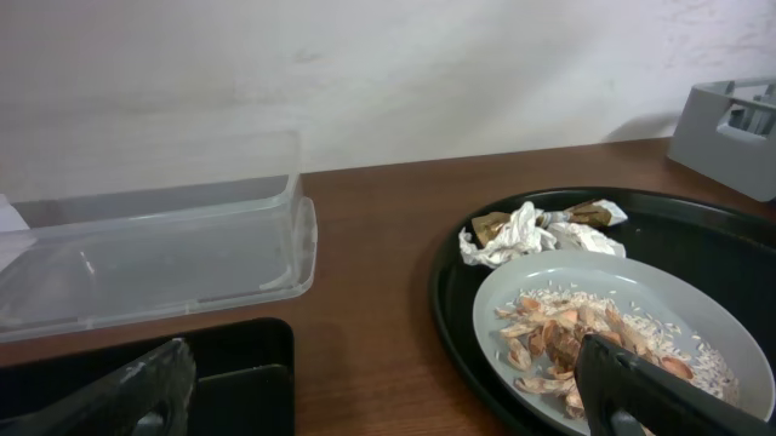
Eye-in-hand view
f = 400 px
Operator: Quick check: fingertips to the black tray seen at [707, 242], along the approach axis, how far? Roughly is fine.
Robot: 28 cm in the pointing direction.
Operator: Approach-axis distance from fingertips to the grey-green plate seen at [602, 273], please. Roughly is fine.
Robot: Something like 22 cm.
Operator: On which side, left or right, of the fingers is the grey-green plate?
Robot: Right, as far as I can tell.
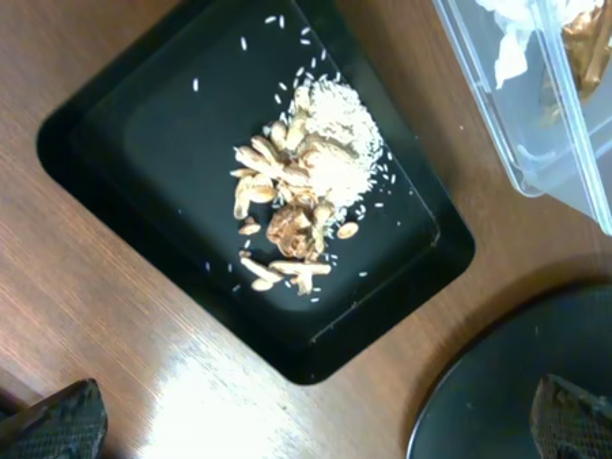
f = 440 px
Operator: Quick check: fingertips to the black tray seen at [138, 140], along the approach axis, how far? Roughly is fine.
Robot: 21 cm in the pointing direction.
Operator: On which side, left or right, of the fingers is the black tray seen at [138, 140]?
Robot: Left, as far as I can tell.
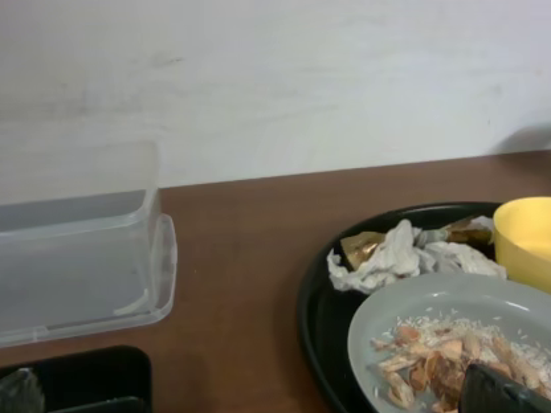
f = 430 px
Operator: Quick check: fingertips to the grey-green plate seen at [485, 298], along the approach axis, how far? Roughly is fine.
Robot: 22 cm in the pointing direction.
Operator: On which side, left or right, of the fingers is the grey-green plate?
Robot: Right, as far as I can tell.
